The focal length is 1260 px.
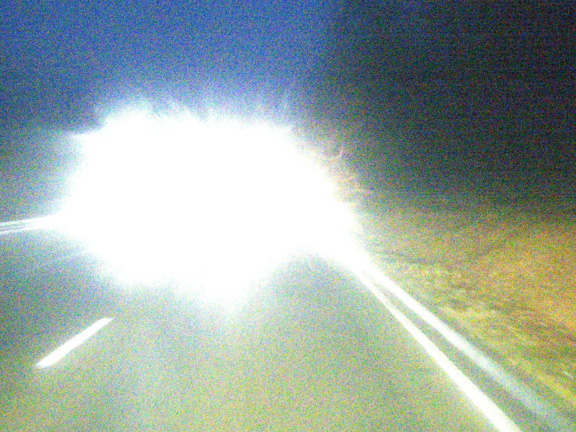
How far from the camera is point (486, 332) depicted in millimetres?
12691

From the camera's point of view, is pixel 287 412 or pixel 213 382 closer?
pixel 287 412

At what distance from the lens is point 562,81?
2766cm

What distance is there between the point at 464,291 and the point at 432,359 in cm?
582

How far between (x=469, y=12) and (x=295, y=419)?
31.4 metres

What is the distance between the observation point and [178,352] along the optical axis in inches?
462

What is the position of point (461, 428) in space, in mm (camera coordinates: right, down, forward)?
(1145, 1393, 8317)

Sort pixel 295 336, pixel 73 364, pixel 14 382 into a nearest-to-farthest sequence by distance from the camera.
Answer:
pixel 14 382, pixel 73 364, pixel 295 336

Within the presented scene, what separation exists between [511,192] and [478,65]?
4056 millimetres

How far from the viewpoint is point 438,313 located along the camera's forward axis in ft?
50.2

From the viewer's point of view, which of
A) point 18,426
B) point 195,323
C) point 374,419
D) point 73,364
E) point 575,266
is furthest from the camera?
point 575,266

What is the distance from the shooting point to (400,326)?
14476 millimetres

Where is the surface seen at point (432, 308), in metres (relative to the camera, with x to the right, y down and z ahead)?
(1.82, 1.16, 15.86)

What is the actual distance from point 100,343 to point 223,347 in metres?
1.43

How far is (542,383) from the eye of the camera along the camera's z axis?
31.8 ft

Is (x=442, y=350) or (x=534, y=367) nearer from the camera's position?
(x=534, y=367)

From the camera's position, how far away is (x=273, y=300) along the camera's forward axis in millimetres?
17594

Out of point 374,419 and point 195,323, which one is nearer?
point 374,419

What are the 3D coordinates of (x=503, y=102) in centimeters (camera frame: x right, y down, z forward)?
(654, -343, 3812)

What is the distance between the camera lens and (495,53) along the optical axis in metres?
38.2

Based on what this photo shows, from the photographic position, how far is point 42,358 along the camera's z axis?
37.2ft

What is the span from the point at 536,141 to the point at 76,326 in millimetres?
20238

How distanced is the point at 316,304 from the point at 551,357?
6.88 metres
